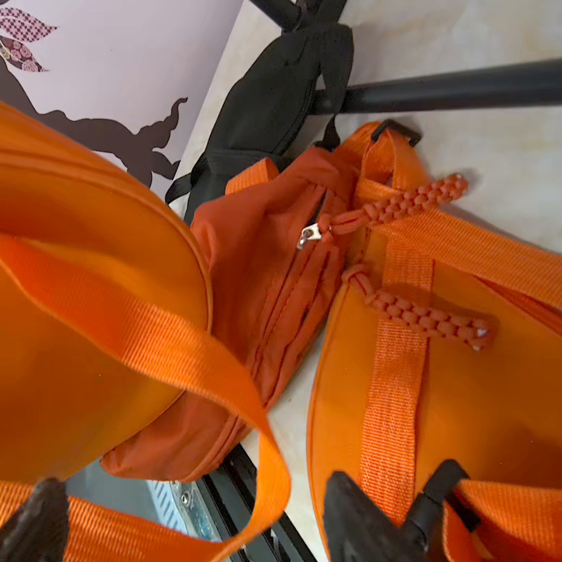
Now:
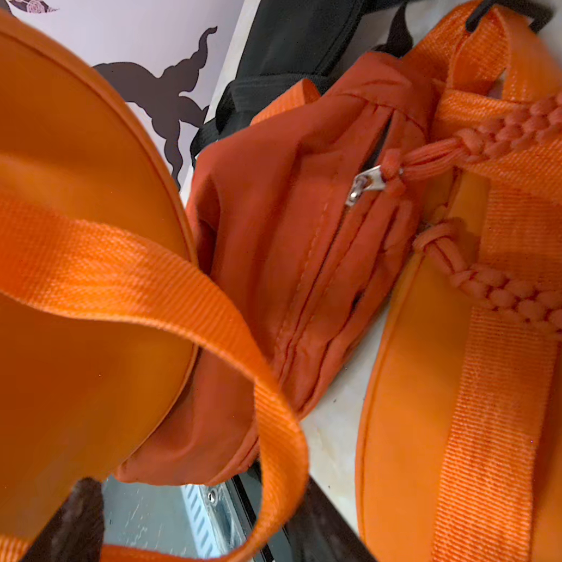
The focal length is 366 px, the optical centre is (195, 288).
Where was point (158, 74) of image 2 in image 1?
[135, 132]
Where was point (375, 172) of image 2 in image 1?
[314, 228]
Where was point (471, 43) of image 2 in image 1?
[375, 149]
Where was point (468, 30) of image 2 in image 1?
[373, 141]
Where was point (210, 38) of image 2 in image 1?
[181, 106]
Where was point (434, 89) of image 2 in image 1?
[353, 174]
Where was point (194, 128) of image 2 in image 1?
[166, 180]
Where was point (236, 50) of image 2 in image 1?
[204, 120]
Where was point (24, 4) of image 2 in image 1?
[19, 63]
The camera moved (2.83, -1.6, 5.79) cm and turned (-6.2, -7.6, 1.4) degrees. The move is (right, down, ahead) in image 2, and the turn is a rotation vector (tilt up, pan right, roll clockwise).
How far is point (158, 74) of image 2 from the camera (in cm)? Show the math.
In image 1: (135, 132)
Lens distortion: small, but non-square pixels can throw off triangulation
Depth by eye ~ 57.6 cm
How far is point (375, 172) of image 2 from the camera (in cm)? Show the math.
In image 1: (314, 228)
Lens distortion: small, but non-square pixels can throw off triangulation
Depth by eye ~ 15.2 cm
